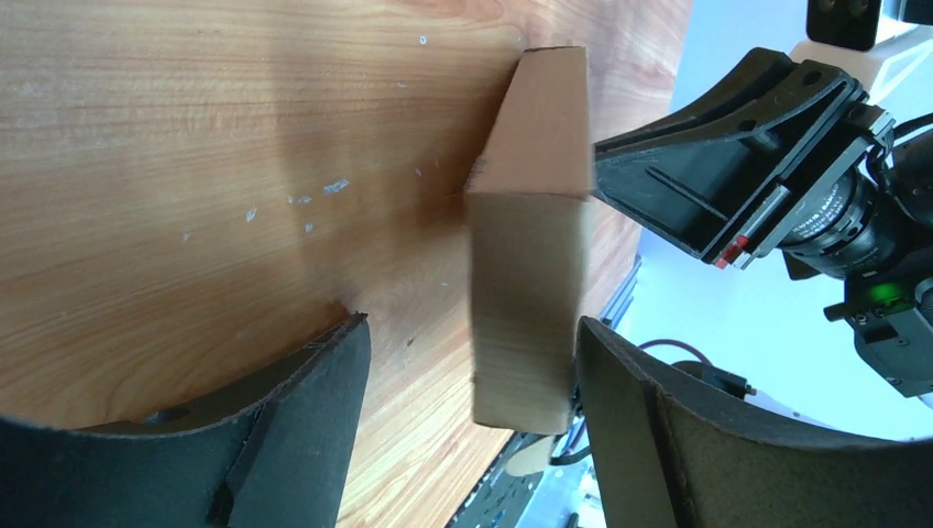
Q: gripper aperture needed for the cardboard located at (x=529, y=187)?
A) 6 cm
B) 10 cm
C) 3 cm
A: C)
